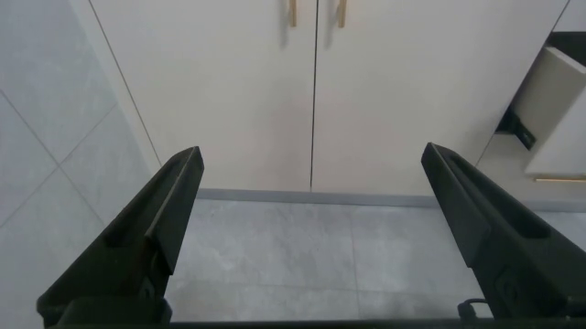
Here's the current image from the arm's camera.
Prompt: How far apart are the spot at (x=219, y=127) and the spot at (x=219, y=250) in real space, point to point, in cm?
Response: ~37.2 cm

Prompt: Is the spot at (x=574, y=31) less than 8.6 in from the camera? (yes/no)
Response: no

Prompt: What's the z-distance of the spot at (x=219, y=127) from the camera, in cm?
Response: ~72.8 cm

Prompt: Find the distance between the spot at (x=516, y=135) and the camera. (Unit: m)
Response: ~0.631 m

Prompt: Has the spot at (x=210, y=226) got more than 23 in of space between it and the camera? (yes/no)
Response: yes

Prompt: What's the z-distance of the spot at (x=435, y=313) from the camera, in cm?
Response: ~73.0 cm

